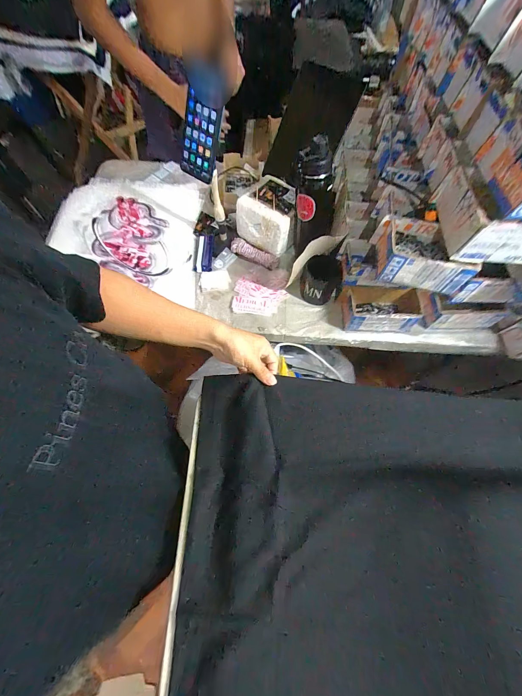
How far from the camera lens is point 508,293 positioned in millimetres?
611

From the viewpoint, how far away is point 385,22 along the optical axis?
142.9 cm

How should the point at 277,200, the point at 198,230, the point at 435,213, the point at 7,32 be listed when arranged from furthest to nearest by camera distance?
the point at 7,32 > the point at 198,230 > the point at 277,200 > the point at 435,213

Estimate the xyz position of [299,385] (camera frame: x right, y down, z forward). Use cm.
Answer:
(6.6, 6.4, 48.4)

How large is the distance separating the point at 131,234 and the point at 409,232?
2.324ft

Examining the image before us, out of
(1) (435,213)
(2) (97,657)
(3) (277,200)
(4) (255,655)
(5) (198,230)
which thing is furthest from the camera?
(2) (97,657)

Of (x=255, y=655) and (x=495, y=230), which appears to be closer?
(x=255, y=655)

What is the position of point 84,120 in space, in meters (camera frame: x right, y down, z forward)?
(-1.129, -1.458, 1.814)

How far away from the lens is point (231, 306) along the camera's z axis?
71.2 cm

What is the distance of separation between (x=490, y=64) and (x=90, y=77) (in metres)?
2.087

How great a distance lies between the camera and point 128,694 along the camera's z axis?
95.9 centimetres

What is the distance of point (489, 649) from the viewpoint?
1.121 feet

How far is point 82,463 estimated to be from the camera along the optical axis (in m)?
0.401

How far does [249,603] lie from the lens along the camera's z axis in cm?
37.5

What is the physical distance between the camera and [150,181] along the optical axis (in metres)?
0.891

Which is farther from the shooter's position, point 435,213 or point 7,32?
point 7,32

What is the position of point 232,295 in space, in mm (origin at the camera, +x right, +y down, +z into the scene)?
(-73, -136, 731)

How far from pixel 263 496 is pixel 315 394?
0.177 meters

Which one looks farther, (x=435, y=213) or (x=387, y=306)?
(x=387, y=306)

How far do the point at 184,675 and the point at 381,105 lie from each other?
1205 millimetres

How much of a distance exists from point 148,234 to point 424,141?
2.271ft

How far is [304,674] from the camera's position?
0.343 m

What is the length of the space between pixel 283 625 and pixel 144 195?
1028mm
